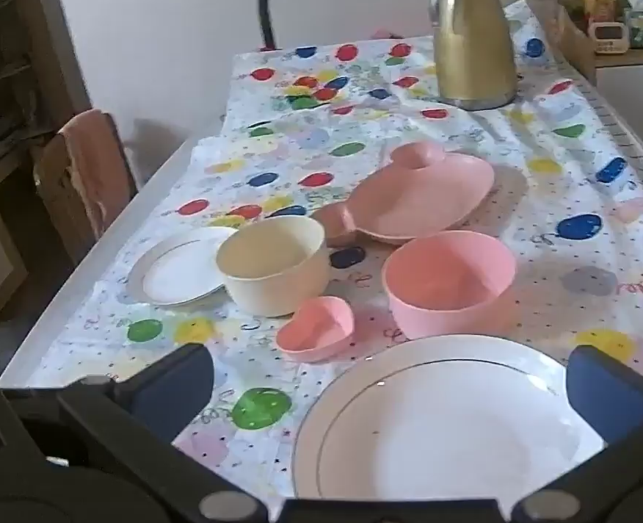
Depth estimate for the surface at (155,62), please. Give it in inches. About 53.9 in
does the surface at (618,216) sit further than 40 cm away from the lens Yep
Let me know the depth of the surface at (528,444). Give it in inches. About 13.4 in
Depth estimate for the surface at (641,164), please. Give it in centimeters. About 61.0 cm
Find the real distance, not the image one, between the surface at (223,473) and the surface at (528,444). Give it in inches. About 8.8 in
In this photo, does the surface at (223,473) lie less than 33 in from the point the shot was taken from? Yep
